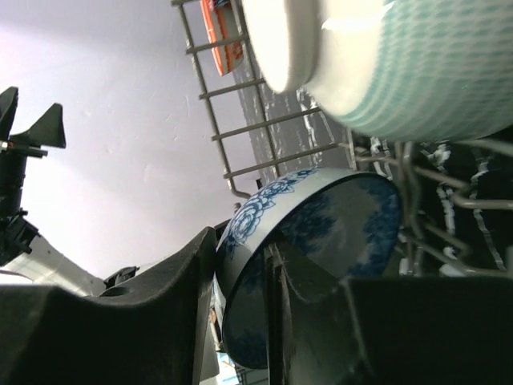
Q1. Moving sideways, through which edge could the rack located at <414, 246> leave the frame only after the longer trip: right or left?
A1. Left

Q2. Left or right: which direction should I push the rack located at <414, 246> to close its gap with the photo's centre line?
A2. Left

